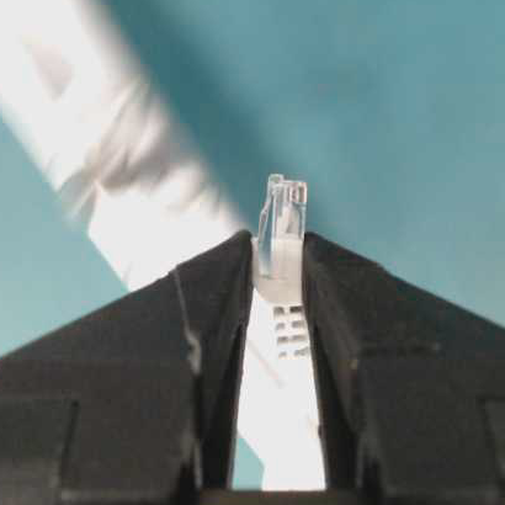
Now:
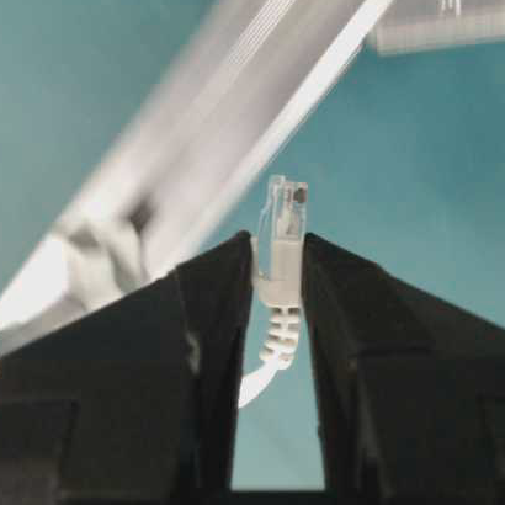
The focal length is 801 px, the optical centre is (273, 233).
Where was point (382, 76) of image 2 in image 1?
out of view
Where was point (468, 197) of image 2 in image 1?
out of view
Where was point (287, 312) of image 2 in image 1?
moved
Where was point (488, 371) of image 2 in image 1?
on the gripper
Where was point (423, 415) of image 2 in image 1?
on the gripper
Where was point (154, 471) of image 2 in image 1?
on the gripper
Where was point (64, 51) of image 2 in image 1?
out of view
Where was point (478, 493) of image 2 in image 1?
on the gripper
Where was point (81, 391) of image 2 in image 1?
on the gripper
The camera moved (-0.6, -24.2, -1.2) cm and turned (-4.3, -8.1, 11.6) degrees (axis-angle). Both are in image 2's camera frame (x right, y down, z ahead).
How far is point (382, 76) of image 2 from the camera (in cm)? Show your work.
In image 1: out of view, so can't triangulate
Depth ≈ 22.5 cm
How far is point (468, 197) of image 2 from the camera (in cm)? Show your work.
In image 1: out of view, so can't triangulate
Depth ≈ 22.8 cm
